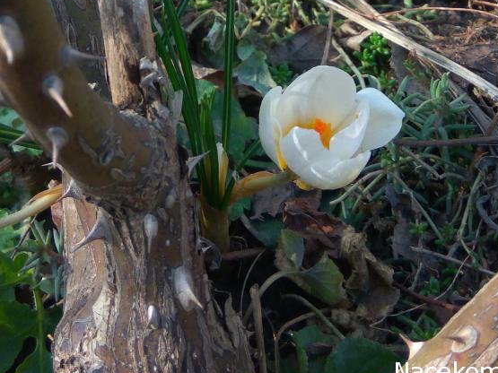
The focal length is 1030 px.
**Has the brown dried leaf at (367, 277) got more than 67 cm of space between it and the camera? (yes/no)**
No.

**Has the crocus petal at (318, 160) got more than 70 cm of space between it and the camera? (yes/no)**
No.

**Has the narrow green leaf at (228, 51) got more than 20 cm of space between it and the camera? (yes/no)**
Yes.

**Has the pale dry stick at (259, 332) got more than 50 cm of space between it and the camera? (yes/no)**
No.

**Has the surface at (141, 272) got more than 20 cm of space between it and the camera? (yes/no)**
Yes.

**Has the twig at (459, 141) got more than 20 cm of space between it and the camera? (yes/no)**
Yes.

